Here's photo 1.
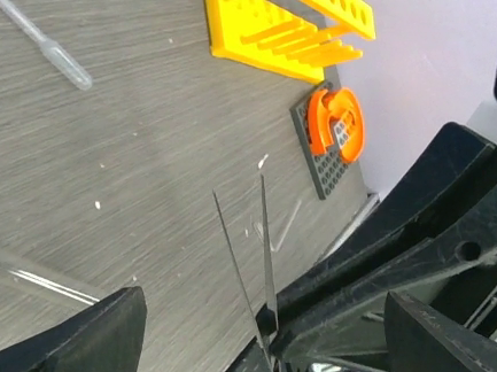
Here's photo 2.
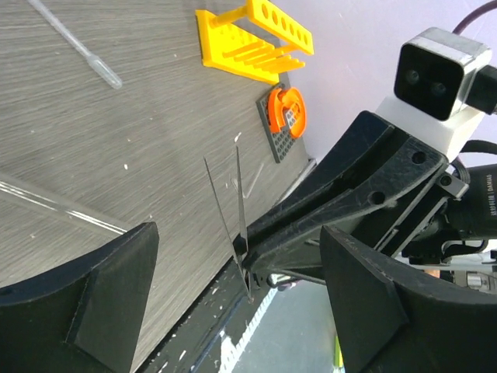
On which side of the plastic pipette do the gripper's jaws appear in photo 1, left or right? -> right
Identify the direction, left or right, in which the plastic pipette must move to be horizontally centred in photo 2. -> right
